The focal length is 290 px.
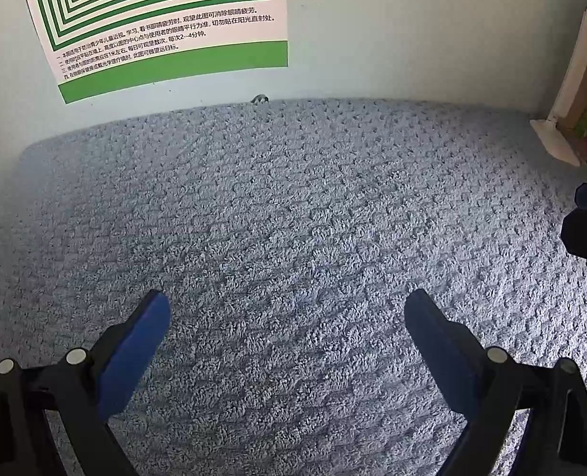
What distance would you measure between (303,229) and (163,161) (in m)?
0.237

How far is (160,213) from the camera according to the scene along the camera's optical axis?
1.051 ft

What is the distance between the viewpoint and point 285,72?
454 mm

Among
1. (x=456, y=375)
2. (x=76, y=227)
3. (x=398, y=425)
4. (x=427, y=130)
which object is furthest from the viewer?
(x=427, y=130)

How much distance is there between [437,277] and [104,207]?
0.419 metres

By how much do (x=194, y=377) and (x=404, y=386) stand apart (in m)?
0.169

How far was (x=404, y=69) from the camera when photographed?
449 millimetres

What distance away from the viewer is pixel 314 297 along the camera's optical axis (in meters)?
0.253

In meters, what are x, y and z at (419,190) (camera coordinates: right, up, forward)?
(0.158, 0.058, 0.342)

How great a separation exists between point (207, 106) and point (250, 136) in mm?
167

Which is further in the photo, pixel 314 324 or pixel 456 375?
pixel 314 324

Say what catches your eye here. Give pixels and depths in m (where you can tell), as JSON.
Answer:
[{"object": "white stand", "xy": [566, 109]}, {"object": "blue-grey knobbly blanket", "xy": [287, 215], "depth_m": 0.303}]

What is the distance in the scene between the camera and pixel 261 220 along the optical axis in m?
0.301

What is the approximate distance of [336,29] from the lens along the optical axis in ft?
1.281

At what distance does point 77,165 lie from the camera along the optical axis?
0.406 metres

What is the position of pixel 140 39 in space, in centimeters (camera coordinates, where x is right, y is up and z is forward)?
(-26.2, 33.4, 36.4)

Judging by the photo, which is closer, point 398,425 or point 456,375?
point 456,375

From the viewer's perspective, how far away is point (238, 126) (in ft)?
1.357
